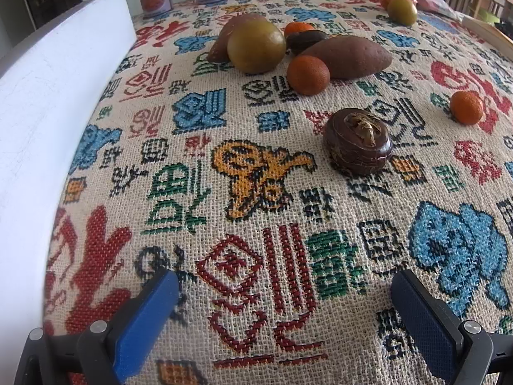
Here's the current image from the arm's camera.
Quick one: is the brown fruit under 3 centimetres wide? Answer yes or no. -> No.
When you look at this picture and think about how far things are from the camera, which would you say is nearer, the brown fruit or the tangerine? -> brown fruit
